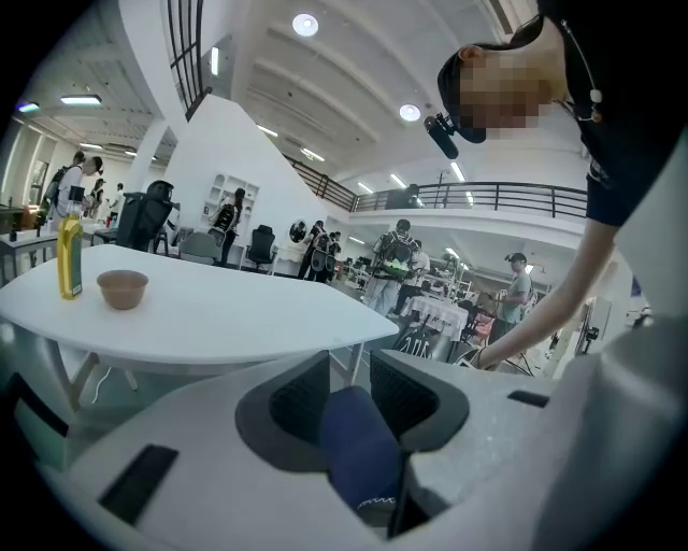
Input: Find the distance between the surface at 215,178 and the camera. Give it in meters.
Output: 2.172 meters.
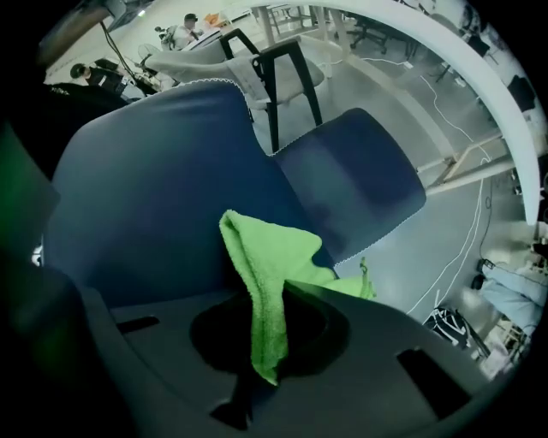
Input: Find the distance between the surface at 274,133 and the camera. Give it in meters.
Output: 0.508 meters.
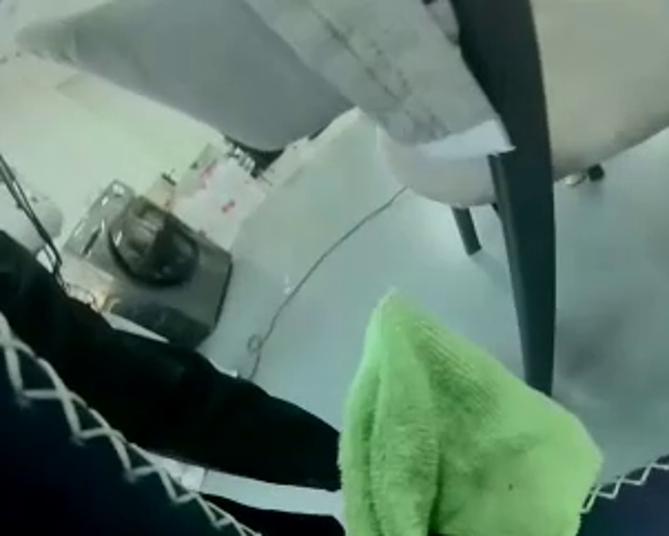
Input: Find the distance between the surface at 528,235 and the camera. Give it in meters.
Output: 0.204 meters.
